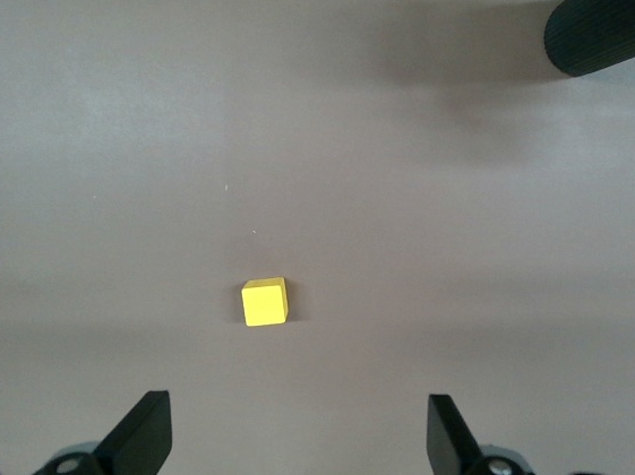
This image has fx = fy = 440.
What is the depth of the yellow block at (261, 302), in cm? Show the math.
Actual span ≈ 5.4 cm
Edge pixels: (243, 305), (287, 299)
Span in pixels = √((287 − 243)² + (305 − 299)²) = 44 px
Depth = focal length × actual span ÷ span in pixels = 440 × 5.4 ÷ 44 = 54.0 cm
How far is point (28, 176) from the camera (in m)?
0.563
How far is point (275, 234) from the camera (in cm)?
57.9
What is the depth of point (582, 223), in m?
0.579
